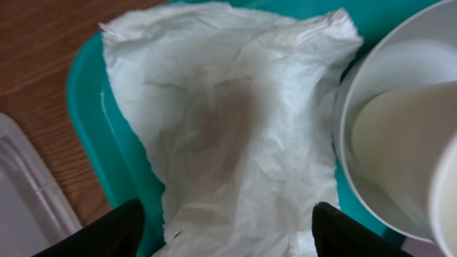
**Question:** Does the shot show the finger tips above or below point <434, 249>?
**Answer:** above

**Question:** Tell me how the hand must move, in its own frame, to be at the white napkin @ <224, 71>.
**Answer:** left by 0.2 centimetres / up by 4.0 centimetres / forward by 7.9 centimetres

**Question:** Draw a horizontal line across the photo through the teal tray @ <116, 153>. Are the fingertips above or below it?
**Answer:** below

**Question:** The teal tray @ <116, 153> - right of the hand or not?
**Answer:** no

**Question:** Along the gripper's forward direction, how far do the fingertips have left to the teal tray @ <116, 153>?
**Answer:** approximately 7.3 centimetres

